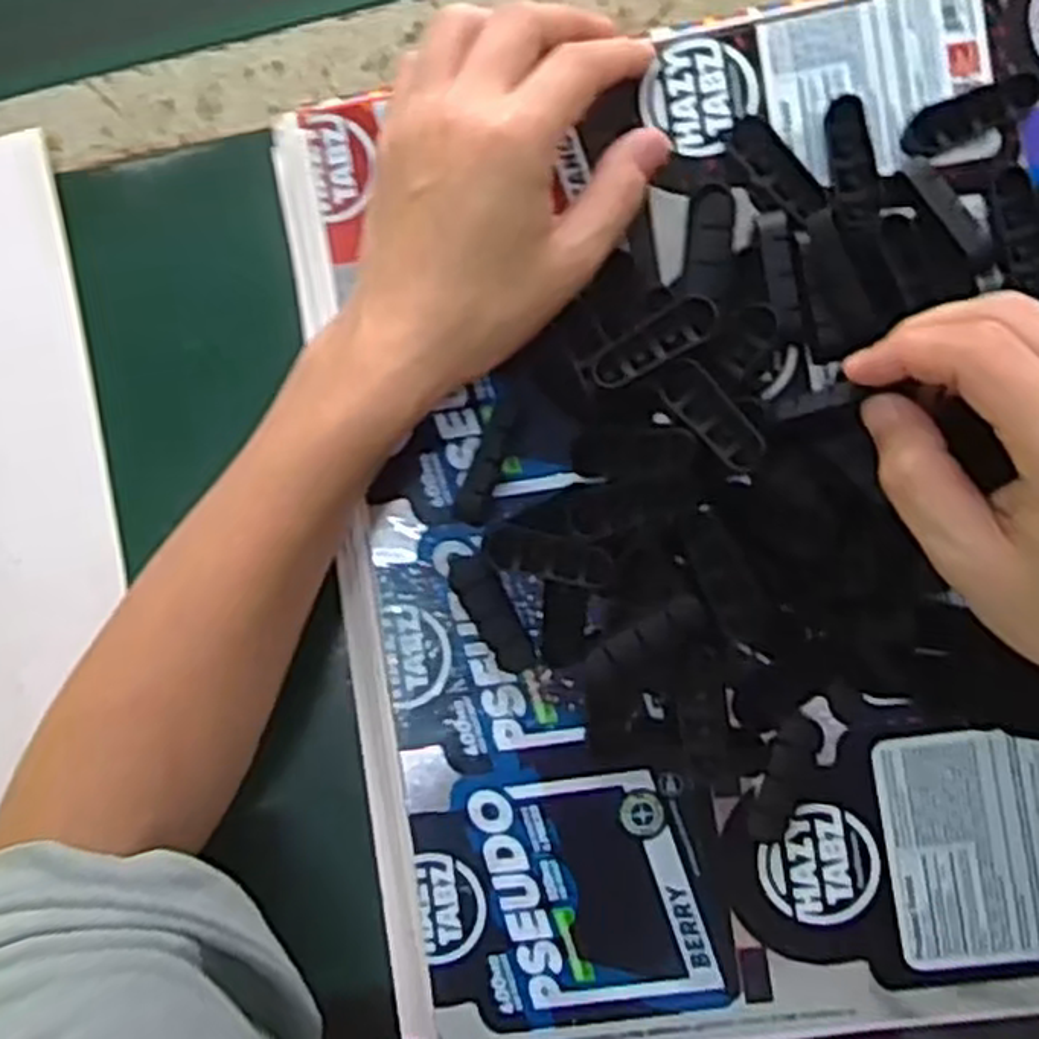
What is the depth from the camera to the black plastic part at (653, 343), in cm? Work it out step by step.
Edges: (591, 377), (715, 307)
Actual span across the view ~ 5.1 cm
Span in the image = sqrt((715 - 591)**2 + (377 - 307)**2) = 142 px
Focal length ~ 1030 px
Distance from the camera = focal length * actual span / span in the image = 1030 * 5.1 / 142 = 37.0 cm
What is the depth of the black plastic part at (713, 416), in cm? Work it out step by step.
Edges: (668, 368), (759, 461)
Actual span across the view ~ 4.5 cm
Span in the image = sqrt((759 - 668)**2 + (461 - 368)**2) = 130 px
Distance from the camera = focal length * actual span / span in the image = 1030 * 4.5 / 130 = 35.7 cm
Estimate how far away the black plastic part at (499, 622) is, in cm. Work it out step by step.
Edges: (459, 556), (525, 671)
Actual span across the view ~ 5.1 cm
Span in the image = sqrt((525 - 459)**2 + (671 - 556)**2) = 133 px
Distance from the camera = focal length * actual span / span in the image = 1030 * 5.1 / 133 = 39.5 cm
